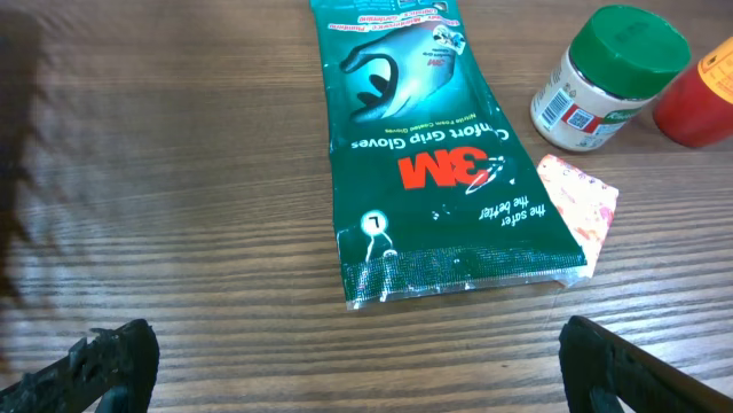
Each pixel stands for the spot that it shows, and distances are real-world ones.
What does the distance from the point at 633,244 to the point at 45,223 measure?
1.270 ft

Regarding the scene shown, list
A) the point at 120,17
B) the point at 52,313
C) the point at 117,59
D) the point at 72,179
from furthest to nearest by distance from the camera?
the point at 120,17, the point at 117,59, the point at 72,179, the point at 52,313

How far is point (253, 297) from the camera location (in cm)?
21.6

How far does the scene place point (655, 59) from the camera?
0.23 meters

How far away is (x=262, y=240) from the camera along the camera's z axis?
233mm

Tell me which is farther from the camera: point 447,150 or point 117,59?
point 117,59

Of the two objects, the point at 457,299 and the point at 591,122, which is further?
the point at 591,122

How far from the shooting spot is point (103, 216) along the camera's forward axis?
229mm

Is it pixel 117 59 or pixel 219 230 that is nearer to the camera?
pixel 219 230

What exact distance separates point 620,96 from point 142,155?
325mm

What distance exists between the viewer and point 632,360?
7.1cm

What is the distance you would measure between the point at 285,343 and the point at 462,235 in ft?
0.39

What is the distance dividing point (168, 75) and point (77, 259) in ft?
0.50

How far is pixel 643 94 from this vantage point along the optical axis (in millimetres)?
242

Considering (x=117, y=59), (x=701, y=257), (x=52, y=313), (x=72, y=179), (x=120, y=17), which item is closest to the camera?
(x=52, y=313)

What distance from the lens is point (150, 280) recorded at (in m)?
0.21

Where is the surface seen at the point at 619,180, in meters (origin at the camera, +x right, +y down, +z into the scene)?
(0.196, -0.021, 0.288)

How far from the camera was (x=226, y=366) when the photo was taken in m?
0.20

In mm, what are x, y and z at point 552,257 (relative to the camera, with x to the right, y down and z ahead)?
(108, 29, 216)

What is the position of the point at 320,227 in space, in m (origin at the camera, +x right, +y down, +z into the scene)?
(-0.031, 0.013, 0.242)

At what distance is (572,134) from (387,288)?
0.630 ft

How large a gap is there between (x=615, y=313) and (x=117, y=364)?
266 mm

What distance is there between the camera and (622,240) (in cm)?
26.2
